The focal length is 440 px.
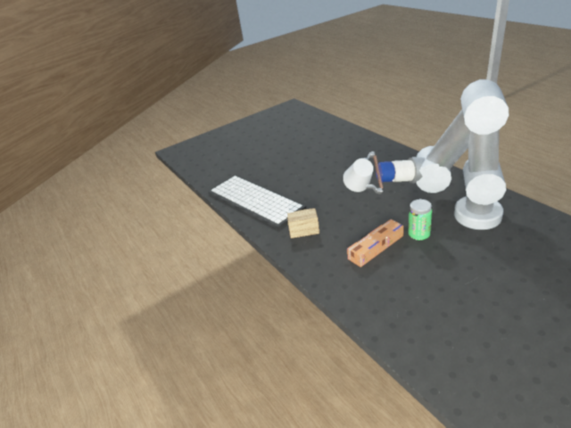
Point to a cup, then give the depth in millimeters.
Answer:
(359, 175), 1244 millimeters

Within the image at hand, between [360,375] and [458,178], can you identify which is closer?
[458,178]

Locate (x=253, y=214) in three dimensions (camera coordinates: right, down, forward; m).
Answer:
(-0.103, 0.001, 1.432)

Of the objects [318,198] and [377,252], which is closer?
[377,252]

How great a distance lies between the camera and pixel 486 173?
1146 mm

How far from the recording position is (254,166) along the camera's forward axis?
1.712m

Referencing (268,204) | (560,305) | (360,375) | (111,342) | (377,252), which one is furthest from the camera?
(111,342)

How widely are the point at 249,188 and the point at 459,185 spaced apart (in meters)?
0.710

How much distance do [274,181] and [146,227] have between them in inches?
54.06

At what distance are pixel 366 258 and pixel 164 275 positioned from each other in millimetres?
1435

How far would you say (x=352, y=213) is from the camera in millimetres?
1384

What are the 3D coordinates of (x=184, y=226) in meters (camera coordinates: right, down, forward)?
(-0.607, 0.072, 2.662)

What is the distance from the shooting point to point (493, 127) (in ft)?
3.492

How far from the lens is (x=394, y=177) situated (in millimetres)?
1289

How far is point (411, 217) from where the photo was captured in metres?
1.207

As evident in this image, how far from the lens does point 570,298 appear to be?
1.007 meters

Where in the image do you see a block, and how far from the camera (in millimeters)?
[302, 223], 1298 millimeters

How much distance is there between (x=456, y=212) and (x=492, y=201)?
0.115m

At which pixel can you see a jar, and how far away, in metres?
[419, 219], 1.193 metres

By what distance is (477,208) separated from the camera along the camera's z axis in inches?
48.42

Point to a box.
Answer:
(375,242)
